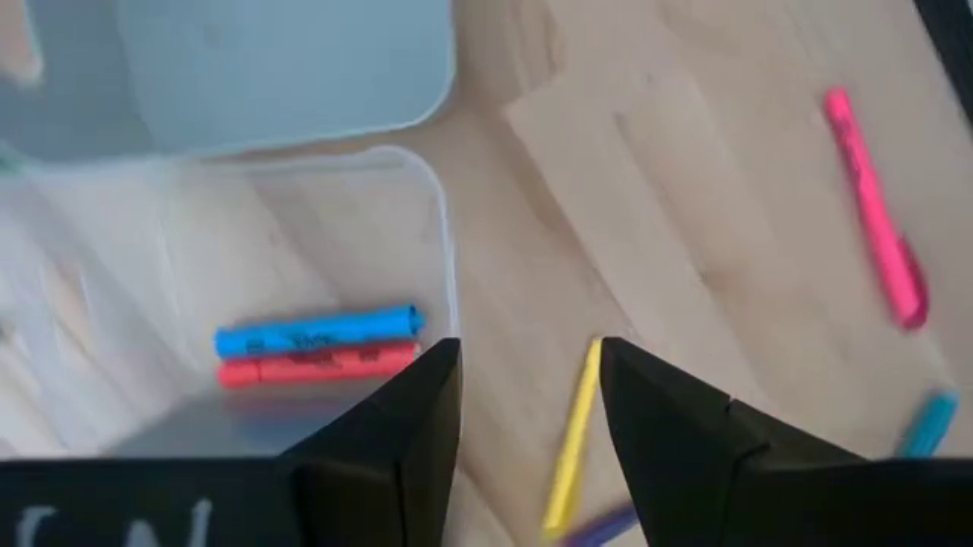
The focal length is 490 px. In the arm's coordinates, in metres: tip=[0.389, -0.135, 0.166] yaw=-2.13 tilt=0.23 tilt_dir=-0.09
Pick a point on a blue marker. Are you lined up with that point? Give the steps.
Blue marker: at (393, 324)
Where the gripper would land: (541, 267)
Offset right in the picture ≈ -0.081 m
Offset up in the picture ≈ -0.029 m
Picture right, in the arm's axes = (cos(yaw), sin(yaw)) = (cos(-2.13), sin(-2.13)) = (-0.531, -0.848)
Picture up, in the arm's axes = (-sin(yaw), cos(yaw)) = (0.848, -0.531)
Move = offset right × picture right + offset up × picture up = -0.081 × (-0.531, -0.848) + (-0.029) × (0.848, -0.531) = (0.018, 0.084) m
Target = tip + move = (0.389, -0.135) + (0.018, 0.084) = (0.407, -0.051) m
Distance to move = √(0.018² + 0.084²) = 0.086 m
Lined up (within 0.02 m)? 0.086 ≥ 0.02, so no
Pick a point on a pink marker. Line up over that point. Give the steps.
Pink marker: at (897, 265)
Where the gripper would land: (541, 267)
Offset right in the picture ≈ 0.191 m
Offset up in the picture ≈ 0.002 m
Picture right, in the arm's axes = (cos(yaw), sin(yaw)) = (cos(-2.13), sin(-2.13)) = (-0.531, -0.848)
Picture up, in the arm's axes = (-sin(yaw), cos(yaw)) = (0.848, -0.531)
Move = offset right × picture right + offset up × picture up = 0.191 × (-0.531, -0.848) + 0.002 × (0.848, -0.531) = (-0.100, -0.163) m
Target = tip + move = (0.389, -0.135) + (-0.100, -0.163) = (0.289, -0.298) m
Distance to move = √((-0.100)² + (-0.163)²) = 0.191 m
Already lined up (within 0.02 m)? 0.191 ≥ 0.02, so no
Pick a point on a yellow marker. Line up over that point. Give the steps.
Yellow marker: at (563, 502)
Where the gripper would land: (541, 267)
Offset right in the picture ≈ 0.015 m
Offset up in the picture ≈ -0.149 m
Picture right, in the arm's axes = (cos(yaw), sin(yaw)) = (cos(-2.13), sin(-2.13)) = (-0.531, -0.848)
Picture up, in the arm's axes = (-sin(yaw), cos(yaw)) = (0.848, -0.531)
Move = offset right × picture right + offset up × picture up = 0.015 × (-0.531, -0.848) + (-0.149) × (0.848, -0.531) = (-0.134, 0.066) m
Target = tip + move = (0.389, -0.135) + (-0.134, 0.066) = (0.255, -0.069) m
Distance to move = √((-0.134)² + 0.066²) = 0.149 m
Already lined up (within 0.02 m)? 0.149 ≥ 0.02, so no
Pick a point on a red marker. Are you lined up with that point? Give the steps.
Red marker: at (376, 359)
Where the gripper would land: (541, 267)
Offset right in the picture ≈ -0.090 m
Offset up in the picture ≈ -0.050 m
Picture right, in the arm's axes = (cos(yaw), sin(yaw)) = (cos(-2.13), sin(-2.13)) = (-0.531, -0.848)
Picture up, in the arm's axes = (-sin(yaw), cos(yaw)) = (0.848, -0.531)
Move = offset right × picture right + offset up × picture up = -0.090 × (-0.531, -0.848) + (-0.050) × (0.848, -0.531) = (0.005, 0.103) m
Target = tip + move = (0.389, -0.135) + (0.005, 0.103) = (0.394, -0.032) m
Distance to move = √(0.005² + 0.103²) = 0.103 m
Lined up (within 0.02 m)? 0.103 ≥ 0.02, so no
